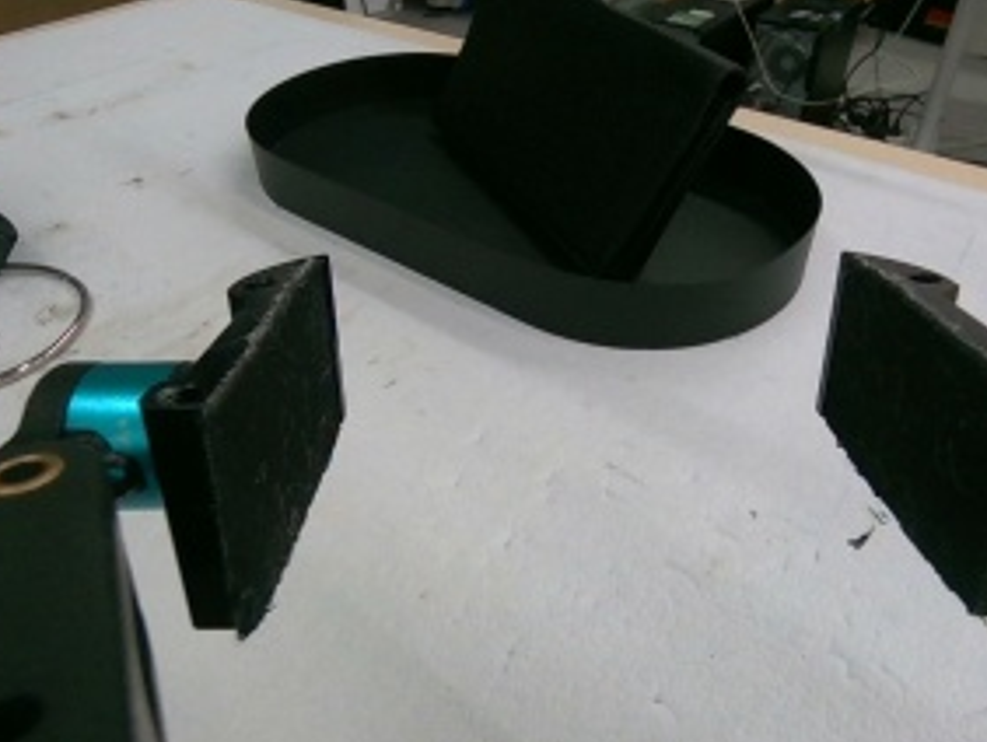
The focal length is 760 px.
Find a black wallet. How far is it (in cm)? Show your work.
Location: (586, 103)
Endpoints: (523, 228), (624, 16)
Size in pixels = √((624 - 523)² + (228 - 16)²) = 235 px
Physical size ≈ 10.1 cm
Distance from the camera = focal length · physical size / size in pixels = 760 · 10.1 / 235 = 32.7 cm
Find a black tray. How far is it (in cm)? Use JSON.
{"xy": [348, 131], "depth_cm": 43.7}
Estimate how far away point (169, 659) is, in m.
0.192
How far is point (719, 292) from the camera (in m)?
0.273
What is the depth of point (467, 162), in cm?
40.5
